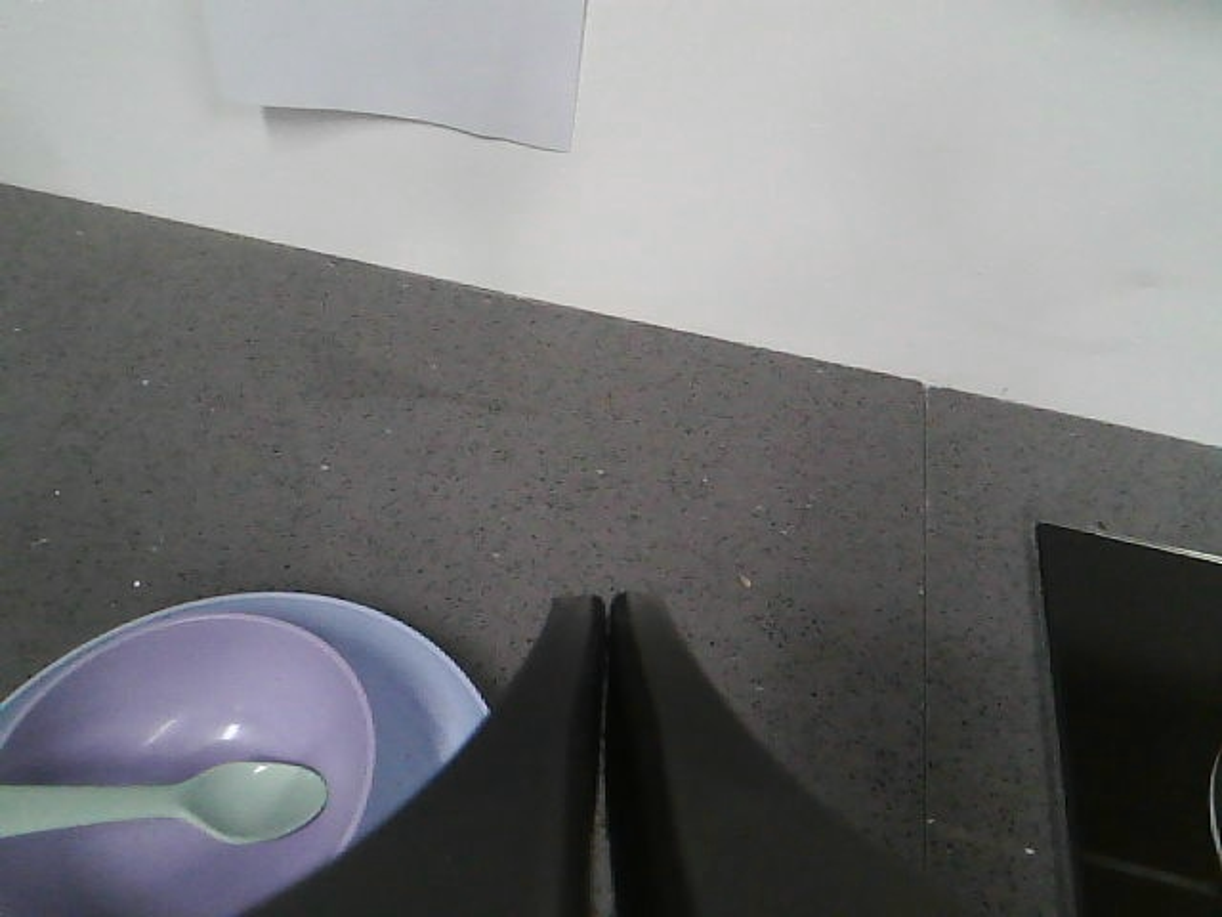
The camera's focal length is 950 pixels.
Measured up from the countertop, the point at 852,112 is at 16.3 cm.
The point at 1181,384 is 3.9 cm above the countertop.
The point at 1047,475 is 0.0 cm above the countertop.
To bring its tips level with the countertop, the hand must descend 28.3 cm.
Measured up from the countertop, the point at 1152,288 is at 9.6 cm.
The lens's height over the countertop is 38.8 cm.
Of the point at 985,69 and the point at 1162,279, the point at 985,69 is higher.
